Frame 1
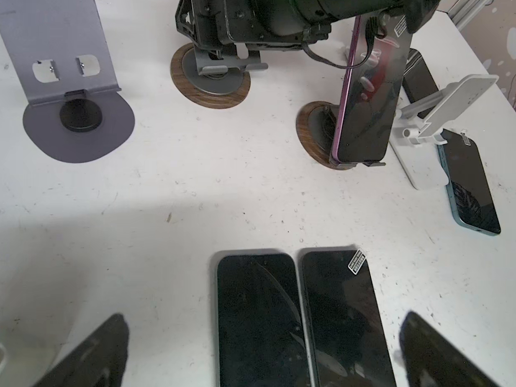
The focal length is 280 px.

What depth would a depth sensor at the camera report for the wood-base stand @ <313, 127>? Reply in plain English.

Around 13.3in.

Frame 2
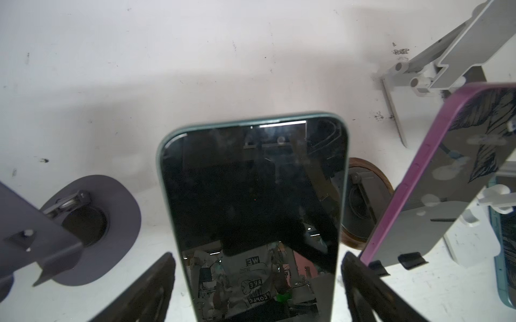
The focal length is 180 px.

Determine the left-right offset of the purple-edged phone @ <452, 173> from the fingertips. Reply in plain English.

It's 4.8in to the right.

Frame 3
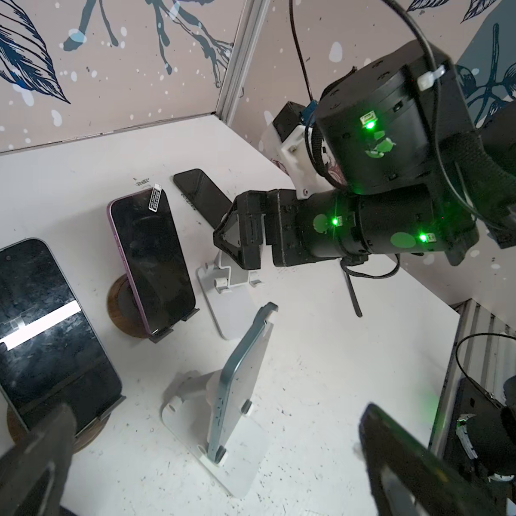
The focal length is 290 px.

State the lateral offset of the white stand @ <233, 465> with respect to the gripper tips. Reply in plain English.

Just about 0.8in to the right.

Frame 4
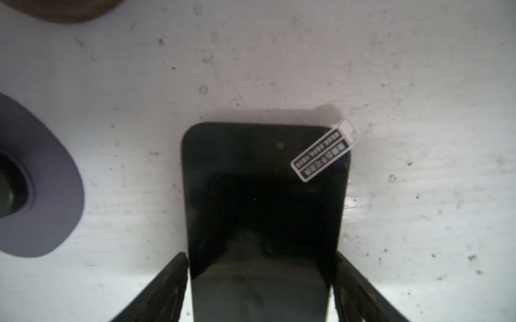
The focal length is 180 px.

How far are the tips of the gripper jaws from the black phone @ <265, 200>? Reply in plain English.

Close to 1.4in.

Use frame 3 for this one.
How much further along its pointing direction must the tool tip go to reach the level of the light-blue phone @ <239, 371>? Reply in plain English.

Close to 2.8in.

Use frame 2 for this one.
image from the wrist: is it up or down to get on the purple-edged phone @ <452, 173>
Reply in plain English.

Go up to aim at the purple-edged phone @ <452, 173>.

